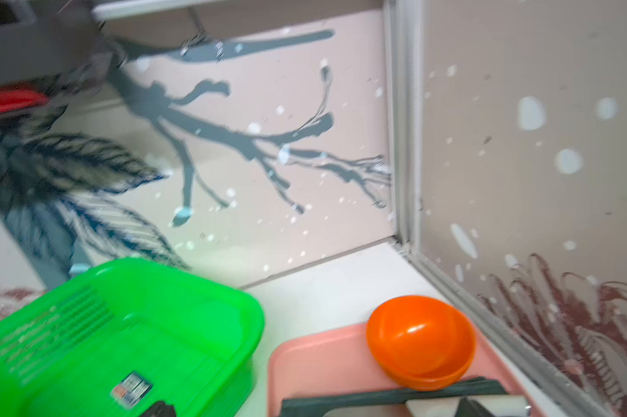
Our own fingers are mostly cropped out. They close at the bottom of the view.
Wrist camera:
what's the forward distance to the orange bowl at x=419, y=340 from the fingertips along the approach axis
Use cm. Answer in JSON.
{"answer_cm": 19.9}
what's the forward distance to the pink tray at x=323, y=351 from the fingertips along the approach axis
Use cm. Answer in JSON.
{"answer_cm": 23.0}
Give the horizontal offset in the image from the fingertips to the pink tray at x=323, y=351. Use cm. Answer in JSON. Count right as positive.
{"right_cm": 1.2}
How far across, left or right, is the orange bowl at x=419, y=340 from the jaws, in cm? Answer in JSON. Positive means right.
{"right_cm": 12.3}
